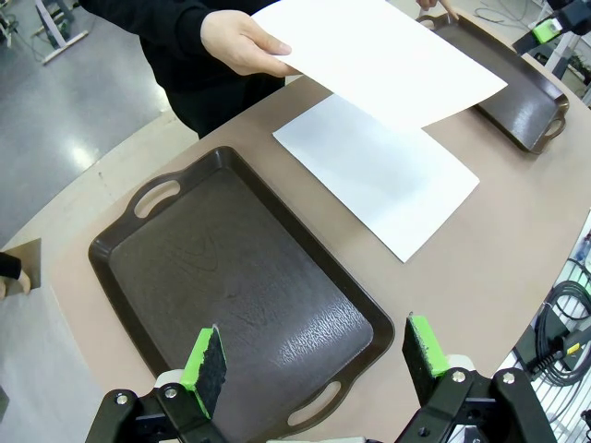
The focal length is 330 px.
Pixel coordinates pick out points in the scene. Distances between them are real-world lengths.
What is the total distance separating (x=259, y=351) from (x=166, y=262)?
7.34 inches

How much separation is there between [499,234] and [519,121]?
280 mm

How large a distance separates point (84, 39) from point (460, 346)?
328.4 centimetres

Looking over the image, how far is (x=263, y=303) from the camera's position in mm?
440

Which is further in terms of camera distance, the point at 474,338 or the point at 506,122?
the point at 506,122

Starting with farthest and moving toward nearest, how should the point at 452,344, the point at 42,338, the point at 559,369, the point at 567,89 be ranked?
1. the point at 42,338
2. the point at 567,89
3. the point at 559,369
4. the point at 452,344

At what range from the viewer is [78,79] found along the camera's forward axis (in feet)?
6.49

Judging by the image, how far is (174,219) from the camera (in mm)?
492

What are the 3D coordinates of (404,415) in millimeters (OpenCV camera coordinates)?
(148, 257, 376)

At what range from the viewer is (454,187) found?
1.656 ft

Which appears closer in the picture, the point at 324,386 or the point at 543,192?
the point at 324,386

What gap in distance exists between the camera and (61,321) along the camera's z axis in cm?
129.1

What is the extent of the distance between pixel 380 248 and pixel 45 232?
5.905ft

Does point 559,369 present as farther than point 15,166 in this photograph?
No

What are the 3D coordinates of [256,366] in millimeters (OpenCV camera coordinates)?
(-48, 188, 407)

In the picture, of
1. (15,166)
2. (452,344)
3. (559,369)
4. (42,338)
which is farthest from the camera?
(15,166)

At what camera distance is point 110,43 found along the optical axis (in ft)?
6.99

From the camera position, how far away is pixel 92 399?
115.6 cm

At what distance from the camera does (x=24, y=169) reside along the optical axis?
1.67 m

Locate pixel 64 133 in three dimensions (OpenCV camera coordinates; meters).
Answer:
(-1.493, -0.586, 1.763)

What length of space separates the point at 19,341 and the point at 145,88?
1684 mm

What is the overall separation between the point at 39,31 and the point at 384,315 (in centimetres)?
416.7

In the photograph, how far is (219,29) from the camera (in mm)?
319
